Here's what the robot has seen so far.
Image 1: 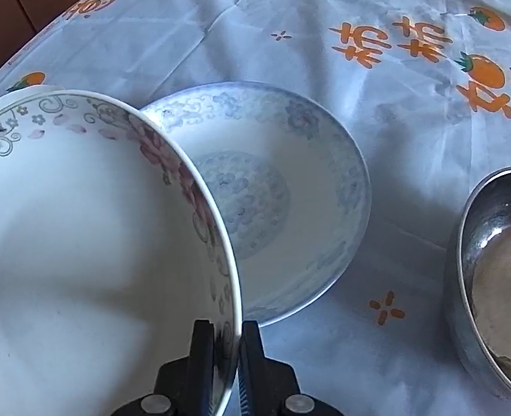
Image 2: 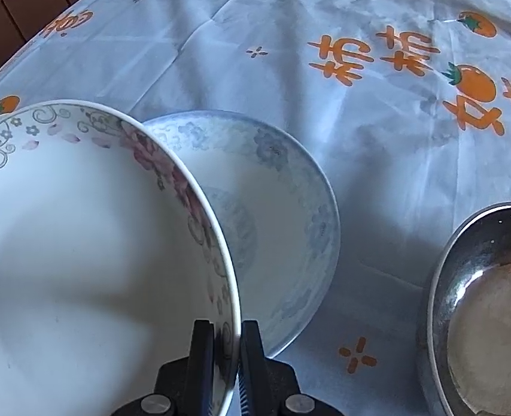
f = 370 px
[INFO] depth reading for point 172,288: 141 millimeters
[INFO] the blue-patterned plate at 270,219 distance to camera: 217 millimeters
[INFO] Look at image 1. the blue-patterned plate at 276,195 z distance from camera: 228 millimeters
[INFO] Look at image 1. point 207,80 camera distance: 306 millimeters
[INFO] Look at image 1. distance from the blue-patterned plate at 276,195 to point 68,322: 141 millimeters
